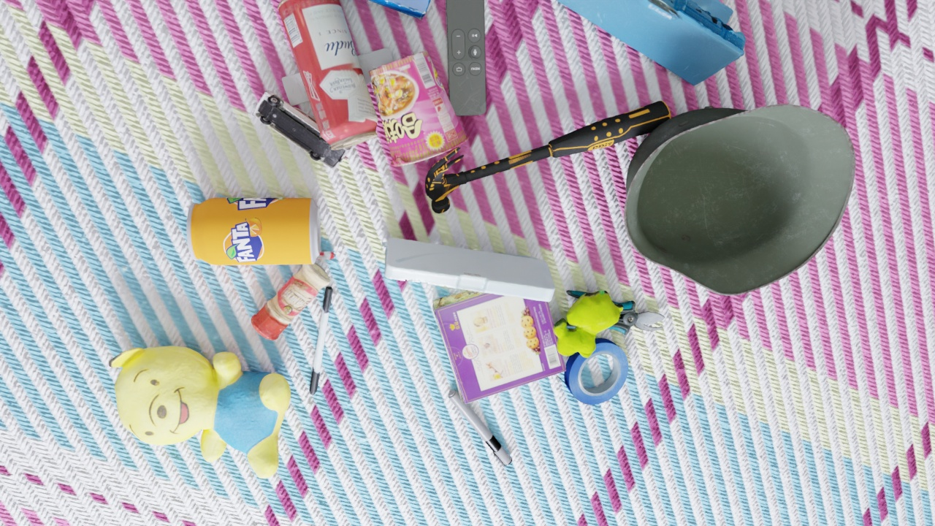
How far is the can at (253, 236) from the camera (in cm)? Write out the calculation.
Endpoints: (186, 233), (319, 233)
Physical size: about 15.6 cm
Size in pixels = 319 - 186 = 133 px
Focal length: about 670 px
Depth = focal length * physical size / size in pixels = 670 * 15.6 / 133 = 78.6 cm
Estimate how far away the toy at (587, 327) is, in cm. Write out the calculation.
Endpoints: (609, 294), (559, 353)
Physical size: about 10.1 cm
Size in pixels = sqrt((609 - 559)^2 + (353 - 294)^2) = 77 px
Depth = focal length * physical size / size in pixels = 670 * 10.1 / 77 = 87.9 cm
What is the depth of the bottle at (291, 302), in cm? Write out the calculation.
Endpoints: (257, 332), (322, 268)
Physical size: about 11.5 cm
Size in pixels = sqrt((322 - 257)^2 + (332 - 268)^2) = 91 px
Depth = focal length * physical size / size in pixels = 670 * 11.5 / 91 = 84.7 cm
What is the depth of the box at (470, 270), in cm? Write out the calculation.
Endpoints: (385, 258), (553, 282)
Physical size: about 20.4 cm
Size in pixels = sqrt((553 - 385)^2 + (282 - 258)^2) = 170 px
Depth = focal length * physical size / size in pixels = 670 * 20.4 / 170 = 80.4 cm
